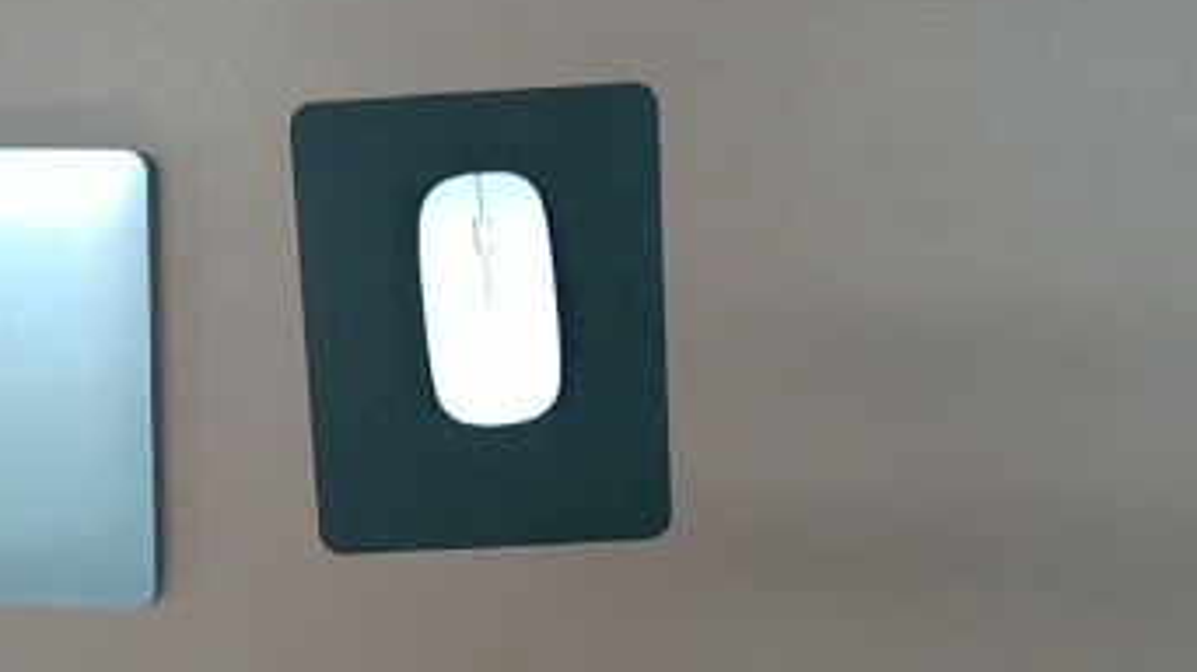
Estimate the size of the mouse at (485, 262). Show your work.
True span ≈ 11.3 cm
Opposite edges: (477, 172), (501, 426)
Span in the image = sqrt((501 - 477)^2 + (426 - 172)^2) = 255 px
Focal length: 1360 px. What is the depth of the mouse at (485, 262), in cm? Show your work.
Depth = focal length * true span / span in the image = 1360 * 11.3 / 255 = 60.3 cm
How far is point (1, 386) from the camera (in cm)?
62.2
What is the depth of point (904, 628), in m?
0.641
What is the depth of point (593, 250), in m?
0.616
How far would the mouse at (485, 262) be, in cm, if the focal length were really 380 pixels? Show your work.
Depth = focal length * true span / span in the image = 380 * 11.3 / 255 = 16.8 cm
